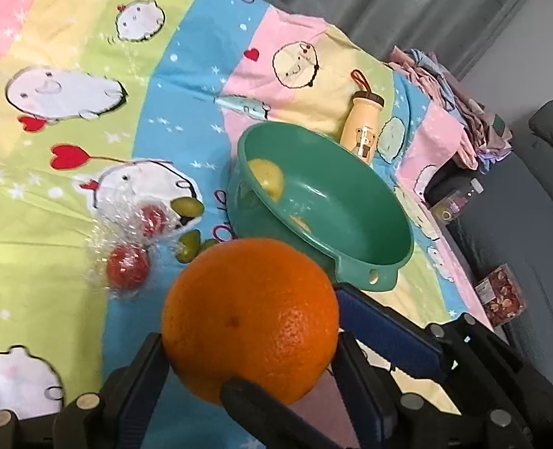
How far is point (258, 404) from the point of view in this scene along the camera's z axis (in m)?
0.071

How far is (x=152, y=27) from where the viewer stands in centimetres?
40.7

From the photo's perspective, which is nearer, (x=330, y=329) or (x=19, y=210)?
(x=330, y=329)

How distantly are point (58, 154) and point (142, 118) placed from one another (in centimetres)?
13.0

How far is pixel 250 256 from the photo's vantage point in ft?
0.332

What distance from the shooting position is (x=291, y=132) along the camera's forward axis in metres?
0.367

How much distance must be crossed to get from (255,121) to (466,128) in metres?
0.580

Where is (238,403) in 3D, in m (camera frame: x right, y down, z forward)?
(-0.009, 0.046, 0.073)

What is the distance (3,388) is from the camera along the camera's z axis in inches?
4.43

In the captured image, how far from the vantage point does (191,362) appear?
0.089m

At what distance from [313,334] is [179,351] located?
0.140 feet

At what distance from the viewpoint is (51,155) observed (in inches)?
9.55

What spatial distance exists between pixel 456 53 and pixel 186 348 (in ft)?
5.221

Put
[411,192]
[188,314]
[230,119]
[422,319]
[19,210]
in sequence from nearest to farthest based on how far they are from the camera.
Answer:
[188,314] → [19,210] → [422,319] → [230,119] → [411,192]

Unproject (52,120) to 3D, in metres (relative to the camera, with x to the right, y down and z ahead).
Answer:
(-0.238, -0.120, 0.271)

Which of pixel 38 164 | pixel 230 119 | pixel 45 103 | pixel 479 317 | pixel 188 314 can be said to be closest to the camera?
pixel 188 314

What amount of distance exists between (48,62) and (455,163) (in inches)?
40.01

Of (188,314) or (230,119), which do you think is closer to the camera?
(188,314)

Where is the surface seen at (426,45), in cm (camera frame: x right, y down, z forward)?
(63.8, -77.2, 109.3)

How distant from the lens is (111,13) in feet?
1.193

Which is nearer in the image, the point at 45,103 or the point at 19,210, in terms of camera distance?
the point at 19,210

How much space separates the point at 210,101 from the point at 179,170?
23.1cm

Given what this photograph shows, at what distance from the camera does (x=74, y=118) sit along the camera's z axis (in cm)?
29.2
